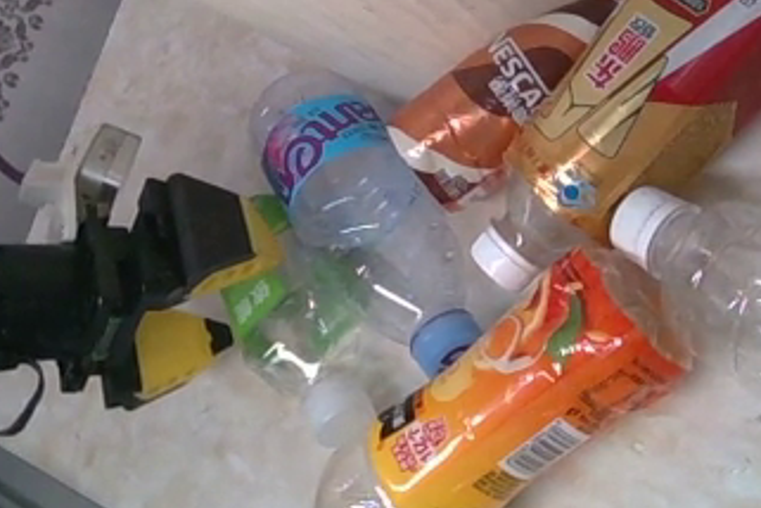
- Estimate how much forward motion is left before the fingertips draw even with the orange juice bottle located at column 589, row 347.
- 202 mm
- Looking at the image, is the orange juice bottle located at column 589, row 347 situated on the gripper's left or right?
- right
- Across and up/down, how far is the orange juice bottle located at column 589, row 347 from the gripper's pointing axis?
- right by 90 mm, down by 151 mm
